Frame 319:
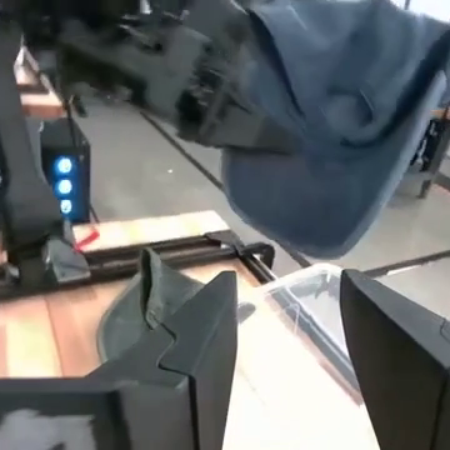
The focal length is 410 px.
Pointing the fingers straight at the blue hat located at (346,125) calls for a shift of 53 mm to the right and 18 mm up.
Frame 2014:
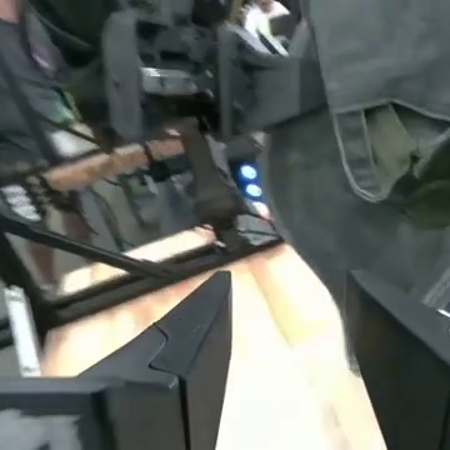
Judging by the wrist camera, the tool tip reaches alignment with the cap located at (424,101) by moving up.
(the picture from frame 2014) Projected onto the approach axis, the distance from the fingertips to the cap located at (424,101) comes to 104 mm.
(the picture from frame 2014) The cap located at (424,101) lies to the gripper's right.
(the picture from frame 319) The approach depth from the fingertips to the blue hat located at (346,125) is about 207 mm.
